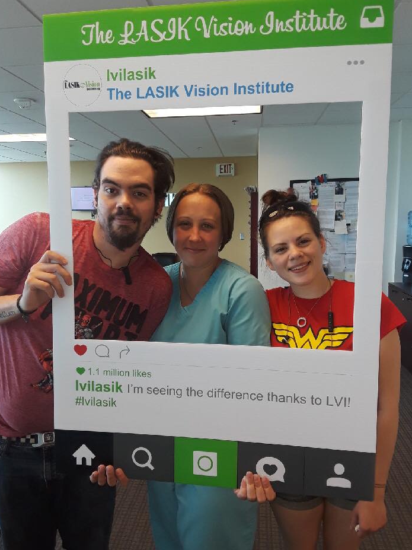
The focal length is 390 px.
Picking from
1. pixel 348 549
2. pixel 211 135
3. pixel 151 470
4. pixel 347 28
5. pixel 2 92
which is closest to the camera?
pixel 347 28

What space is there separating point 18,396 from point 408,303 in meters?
3.82

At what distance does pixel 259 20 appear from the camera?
0.78 metres

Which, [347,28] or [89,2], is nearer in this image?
[347,28]

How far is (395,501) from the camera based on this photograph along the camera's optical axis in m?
2.18

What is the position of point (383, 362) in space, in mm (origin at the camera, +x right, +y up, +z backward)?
(423, -208, -933)

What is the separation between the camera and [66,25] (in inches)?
32.5

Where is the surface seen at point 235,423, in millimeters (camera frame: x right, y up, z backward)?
(65, -324, -853)

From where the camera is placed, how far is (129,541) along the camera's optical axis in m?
1.93

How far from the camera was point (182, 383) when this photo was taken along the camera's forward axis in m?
0.85

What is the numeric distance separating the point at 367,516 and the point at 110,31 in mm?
1231

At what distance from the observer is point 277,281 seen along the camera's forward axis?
3.29 ft

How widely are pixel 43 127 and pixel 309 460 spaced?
526cm

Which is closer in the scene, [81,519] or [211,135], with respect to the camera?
[81,519]

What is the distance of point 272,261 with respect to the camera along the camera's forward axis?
97 cm

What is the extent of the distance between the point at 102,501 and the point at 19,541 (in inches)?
10.6

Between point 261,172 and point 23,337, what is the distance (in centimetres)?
395

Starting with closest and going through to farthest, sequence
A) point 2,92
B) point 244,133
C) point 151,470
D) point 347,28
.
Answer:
point 347,28 < point 151,470 < point 244,133 < point 2,92

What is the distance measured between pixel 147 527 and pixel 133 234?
5.88 feet

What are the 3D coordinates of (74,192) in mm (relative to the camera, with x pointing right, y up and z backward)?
(-282, 176, -840)

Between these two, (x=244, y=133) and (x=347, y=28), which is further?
(x=244, y=133)

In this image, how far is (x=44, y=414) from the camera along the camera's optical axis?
43.8 inches

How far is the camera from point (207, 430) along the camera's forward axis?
2.84 ft
